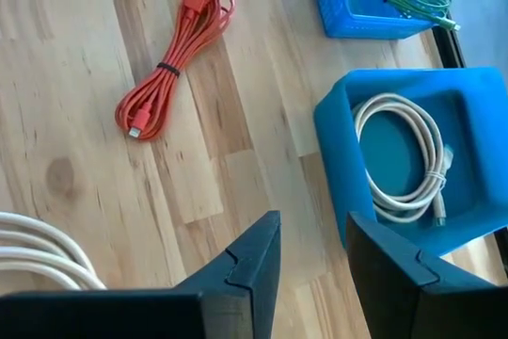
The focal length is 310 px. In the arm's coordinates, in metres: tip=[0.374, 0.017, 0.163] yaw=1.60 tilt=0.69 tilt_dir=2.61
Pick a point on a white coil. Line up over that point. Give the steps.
White coil: at (28, 247)
Going straight down, the gripper lands at: (220, 228)
Gap right in the image ≈ -0.129 m
Gap up in the image ≈ -0.014 m
Image right, in the arm's axes = (cos(yaw), sin(yaw)) = (cos(1.60), sin(1.60)) = (-0.029, 1.000)
Image up, in the arm's axes = (-sin(yaw), cos(yaw)) = (-1.000, -0.029)
Move = gap right * image right + gap up * image up = -0.129 * (-0.029, 1.000) + (-0.014) * (-1.000, -0.029) = (0.018, -0.129) m
Goal = tip + move = (0.374, 0.017) + (0.018, -0.129) = (0.392, -0.112) m
Distance to move = sqrt(0.018^2 + (-0.129)^2) = 0.130 m
Already lined up (within 0.02 m)? 0.130 >= 0.02, so no
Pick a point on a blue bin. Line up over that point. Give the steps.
Blue bin: at (494, 150)
Going straight down, the gripper lands at: (220, 228)
Gap right in the image ≈ 0.340 m
Gap up in the image ≈ 0.100 m
Image right, in the arm's axes = (cos(yaw), sin(yaw)) = (cos(1.60), sin(1.60)) = (-0.029, 1.000)
Image up, in the arm's axes = (-sin(yaw), cos(yaw)) = (-1.000, -0.029)
Move = gap right * image right + gap up * image up = 0.340 * (-0.029, 1.000) + 0.100 * (-1.000, -0.029) = (-0.110, 0.337) m
Goal = tip + move = (0.374, 0.017) + (-0.110, 0.337) = (0.264, 0.354) m
Distance to move = sqrt((-0.110)^2 + 0.337^2) = 0.354 m
Already lined up (within 0.02 m)? 0.354 >= 0.02, so no
